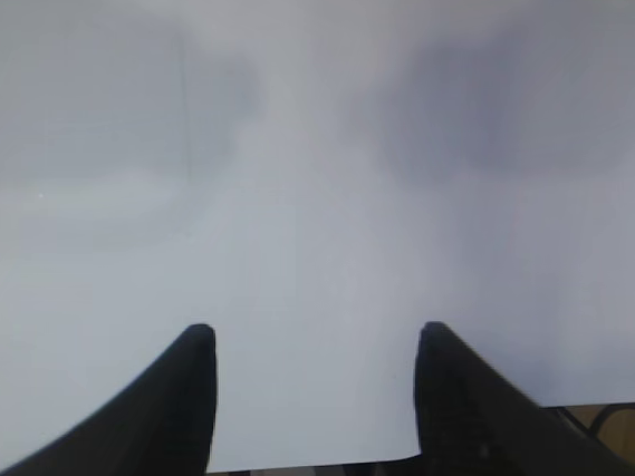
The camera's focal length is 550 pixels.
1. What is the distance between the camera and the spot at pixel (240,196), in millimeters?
234
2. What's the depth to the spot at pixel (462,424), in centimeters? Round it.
9
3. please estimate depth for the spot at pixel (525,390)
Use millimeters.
276
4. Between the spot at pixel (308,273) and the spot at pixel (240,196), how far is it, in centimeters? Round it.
5
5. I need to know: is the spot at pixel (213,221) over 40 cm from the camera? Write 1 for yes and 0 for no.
0
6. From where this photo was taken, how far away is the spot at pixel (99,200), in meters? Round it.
0.22
